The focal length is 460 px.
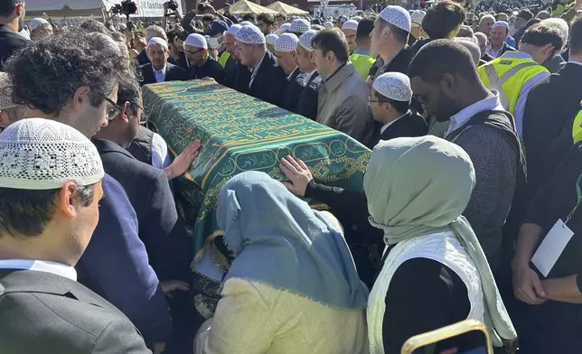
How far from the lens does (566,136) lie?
265cm

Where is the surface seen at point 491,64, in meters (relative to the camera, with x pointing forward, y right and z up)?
(3.82, 1.66, 0.93)

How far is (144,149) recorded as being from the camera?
2.32 m

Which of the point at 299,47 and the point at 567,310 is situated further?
the point at 299,47

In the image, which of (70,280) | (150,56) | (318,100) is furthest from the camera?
(150,56)

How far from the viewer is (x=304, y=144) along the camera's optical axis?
213cm

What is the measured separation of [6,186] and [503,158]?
6.14 feet

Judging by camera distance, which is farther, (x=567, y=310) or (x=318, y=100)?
(x=318, y=100)

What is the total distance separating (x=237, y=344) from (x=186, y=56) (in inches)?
189

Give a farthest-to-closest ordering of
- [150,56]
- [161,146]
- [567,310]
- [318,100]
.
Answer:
[150,56], [318,100], [161,146], [567,310]

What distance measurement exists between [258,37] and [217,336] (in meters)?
3.60

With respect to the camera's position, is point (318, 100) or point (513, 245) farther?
point (318, 100)

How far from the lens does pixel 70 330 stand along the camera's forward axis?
38.4 inches

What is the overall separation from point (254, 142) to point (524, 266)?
4.53 feet

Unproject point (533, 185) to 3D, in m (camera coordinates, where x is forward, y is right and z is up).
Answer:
(2.97, 1.56, -0.06)

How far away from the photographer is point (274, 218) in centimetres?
153

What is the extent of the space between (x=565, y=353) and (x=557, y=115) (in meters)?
1.65

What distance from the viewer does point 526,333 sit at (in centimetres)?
223

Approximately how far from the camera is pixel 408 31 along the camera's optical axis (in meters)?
3.79

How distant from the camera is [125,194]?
5.24ft

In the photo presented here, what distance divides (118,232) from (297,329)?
67 cm

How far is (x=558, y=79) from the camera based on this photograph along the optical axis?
120 inches

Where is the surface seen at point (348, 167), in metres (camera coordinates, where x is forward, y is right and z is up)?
(2.20, 0.27, 0.05)
